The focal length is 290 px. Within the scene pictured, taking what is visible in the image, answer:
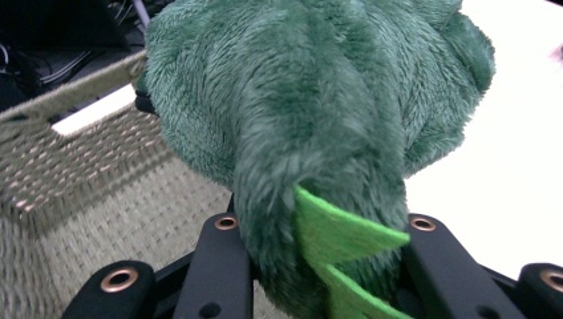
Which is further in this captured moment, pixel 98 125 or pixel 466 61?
pixel 98 125

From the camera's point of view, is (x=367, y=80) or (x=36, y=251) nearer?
(x=367, y=80)

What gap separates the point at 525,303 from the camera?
0.06 meters

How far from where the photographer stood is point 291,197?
64 mm

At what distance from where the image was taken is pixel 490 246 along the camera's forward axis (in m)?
0.28

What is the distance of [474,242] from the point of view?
28.3 cm

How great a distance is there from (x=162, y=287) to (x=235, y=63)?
0.195ft

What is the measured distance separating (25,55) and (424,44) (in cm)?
196.5

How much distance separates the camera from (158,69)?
0.09 metres

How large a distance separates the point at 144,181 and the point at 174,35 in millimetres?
275

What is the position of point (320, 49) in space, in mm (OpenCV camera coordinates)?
(10, -27, 72)

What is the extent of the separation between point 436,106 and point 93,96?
293 mm

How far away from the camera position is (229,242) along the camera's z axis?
0.07 metres

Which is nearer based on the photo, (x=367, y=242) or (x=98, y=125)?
(x=367, y=242)

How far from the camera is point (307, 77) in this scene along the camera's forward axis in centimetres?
6.9

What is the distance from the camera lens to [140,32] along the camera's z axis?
5.139ft

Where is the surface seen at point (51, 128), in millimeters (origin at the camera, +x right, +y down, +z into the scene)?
(-216, -29, 267)

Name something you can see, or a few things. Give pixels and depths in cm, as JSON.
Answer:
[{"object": "bright green felt fin", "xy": [339, 242], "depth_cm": 6.1}, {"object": "basket", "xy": [81, 165], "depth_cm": 30.9}, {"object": "plush toy", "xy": [319, 120], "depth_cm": 6.7}]
